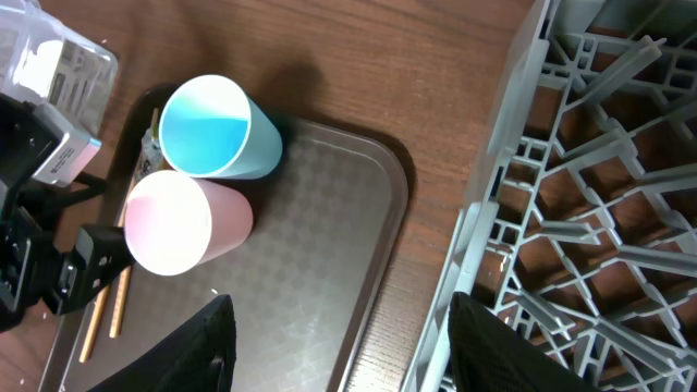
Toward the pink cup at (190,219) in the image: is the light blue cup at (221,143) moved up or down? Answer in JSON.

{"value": "down"}

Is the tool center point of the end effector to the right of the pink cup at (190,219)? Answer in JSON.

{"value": true}

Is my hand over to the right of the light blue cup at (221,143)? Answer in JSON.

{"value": true}

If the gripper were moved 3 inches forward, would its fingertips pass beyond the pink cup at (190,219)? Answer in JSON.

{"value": false}

